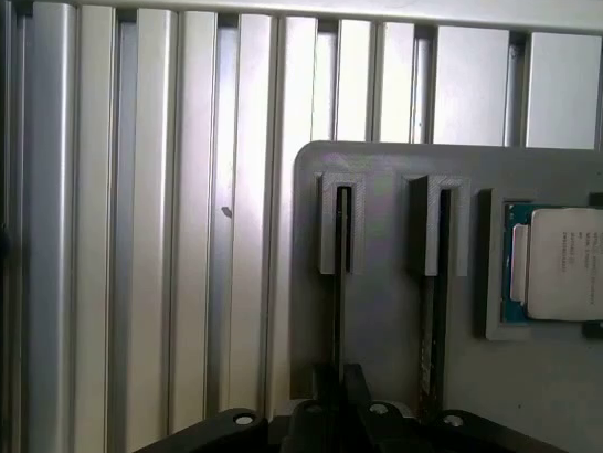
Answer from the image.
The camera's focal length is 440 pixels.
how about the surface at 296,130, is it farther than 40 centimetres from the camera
No.
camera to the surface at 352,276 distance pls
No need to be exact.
17 centimetres.
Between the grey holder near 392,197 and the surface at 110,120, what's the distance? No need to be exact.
12 centimetres.
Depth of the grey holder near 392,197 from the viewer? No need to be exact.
17 centimetres.
